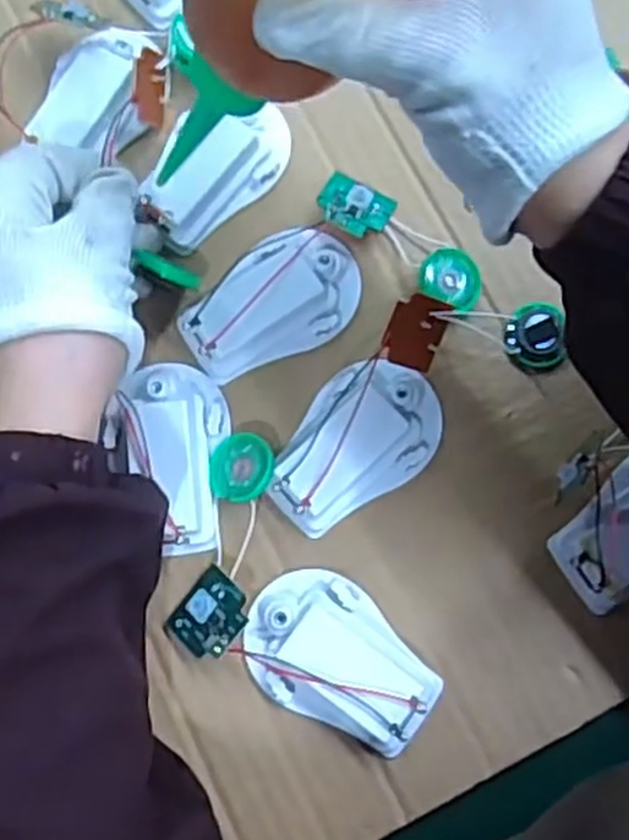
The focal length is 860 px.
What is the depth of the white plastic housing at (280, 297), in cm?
37.2
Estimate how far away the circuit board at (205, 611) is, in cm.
34.6
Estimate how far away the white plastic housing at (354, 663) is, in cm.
34.0
